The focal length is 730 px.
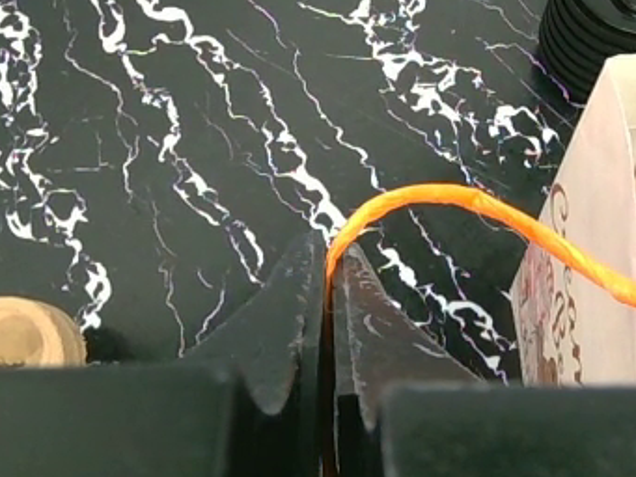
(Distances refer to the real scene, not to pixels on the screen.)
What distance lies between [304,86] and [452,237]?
146 mm

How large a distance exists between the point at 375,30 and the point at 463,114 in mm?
89

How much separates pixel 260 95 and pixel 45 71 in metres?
0.167

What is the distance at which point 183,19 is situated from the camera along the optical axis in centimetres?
52.7

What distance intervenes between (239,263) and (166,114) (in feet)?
0.404

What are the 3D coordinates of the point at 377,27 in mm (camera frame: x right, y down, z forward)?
(42, -149, 498)

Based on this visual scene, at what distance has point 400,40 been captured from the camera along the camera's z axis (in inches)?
19.41

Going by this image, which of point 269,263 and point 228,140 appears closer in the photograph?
point 269,263

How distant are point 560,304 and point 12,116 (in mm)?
427

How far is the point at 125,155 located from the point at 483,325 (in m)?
0.264

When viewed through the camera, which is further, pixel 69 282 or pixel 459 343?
pixel 69 282

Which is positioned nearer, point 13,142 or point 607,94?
point 607,94

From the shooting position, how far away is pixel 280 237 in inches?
18.42

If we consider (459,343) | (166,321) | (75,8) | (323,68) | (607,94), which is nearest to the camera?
(459,343)

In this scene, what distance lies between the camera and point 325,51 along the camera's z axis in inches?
19.69

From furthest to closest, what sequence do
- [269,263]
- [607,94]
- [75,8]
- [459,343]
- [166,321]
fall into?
1. [75,8]
2. [166,321]
3. [607,94]
4. [269,263]
5. [459,343]

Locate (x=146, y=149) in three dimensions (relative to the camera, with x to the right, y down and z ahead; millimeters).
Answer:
(-118, -62, 502)

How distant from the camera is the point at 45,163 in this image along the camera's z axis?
51.3cm

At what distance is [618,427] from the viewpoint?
0.116ft

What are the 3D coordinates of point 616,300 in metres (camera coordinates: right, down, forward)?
(0.072, 0.015, 0.175)

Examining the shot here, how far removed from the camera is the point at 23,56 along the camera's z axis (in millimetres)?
541

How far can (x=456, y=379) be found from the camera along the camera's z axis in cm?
8.1

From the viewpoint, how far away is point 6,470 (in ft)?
0.108
